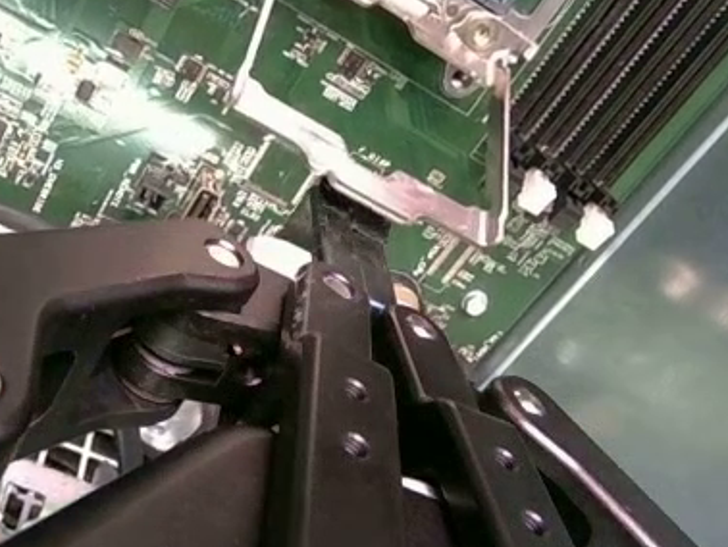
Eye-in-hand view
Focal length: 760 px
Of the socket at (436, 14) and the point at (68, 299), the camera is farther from the socket at (436, 14).
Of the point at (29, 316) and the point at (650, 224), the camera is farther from the point at (650, 224).
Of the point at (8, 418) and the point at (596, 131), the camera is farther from the point at (596, 131).
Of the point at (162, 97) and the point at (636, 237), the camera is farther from the point at (636, 237).
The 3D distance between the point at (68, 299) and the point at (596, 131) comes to 16.1 cm.
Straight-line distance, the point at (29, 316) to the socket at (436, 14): 13.5 cm.
